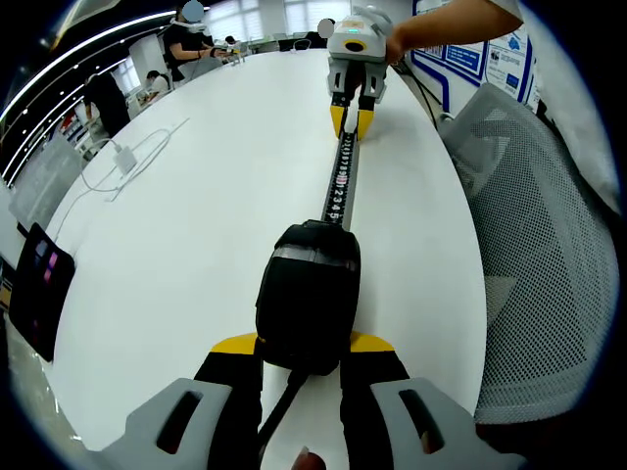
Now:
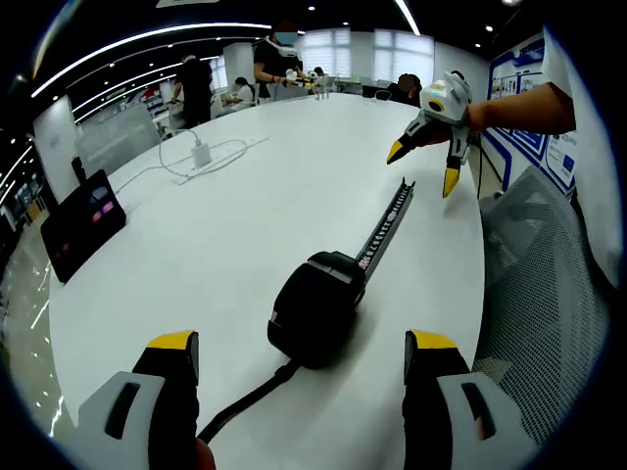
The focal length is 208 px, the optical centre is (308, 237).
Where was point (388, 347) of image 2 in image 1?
[394, 305]
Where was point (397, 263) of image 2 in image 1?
[371, 211]
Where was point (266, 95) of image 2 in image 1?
[181, 78]
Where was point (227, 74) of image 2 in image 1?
[138, 73]
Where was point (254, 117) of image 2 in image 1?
[171, 102]
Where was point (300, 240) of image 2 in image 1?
[255, 216]
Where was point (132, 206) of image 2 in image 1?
[75, 245]
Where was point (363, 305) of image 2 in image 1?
hidden
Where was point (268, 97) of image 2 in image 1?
[183, 79]
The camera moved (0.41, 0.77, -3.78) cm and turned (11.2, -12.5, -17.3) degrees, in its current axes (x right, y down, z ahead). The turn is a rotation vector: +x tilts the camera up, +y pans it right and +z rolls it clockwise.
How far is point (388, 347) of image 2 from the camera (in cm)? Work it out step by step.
Same point in image 1: (394, 305)
Lens distortion: too large to triangulate
Estimated depth ≈ 16.4 cm
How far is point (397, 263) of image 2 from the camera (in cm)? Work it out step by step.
Same point in image 1: (371, 211)
Lens distortion: too large to triangulate
Estimated depth ≈ 23.2 cm
